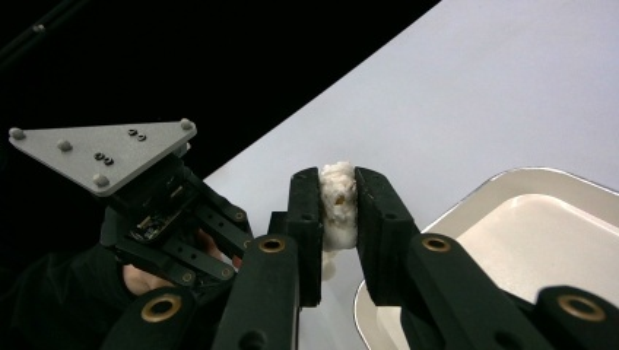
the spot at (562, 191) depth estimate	18.5 cm
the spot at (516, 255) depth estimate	18.5 cm
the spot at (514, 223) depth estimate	19.9 cm
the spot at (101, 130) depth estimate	15.1 cm
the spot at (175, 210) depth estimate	17.4 cm
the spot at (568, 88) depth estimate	25.4 cm
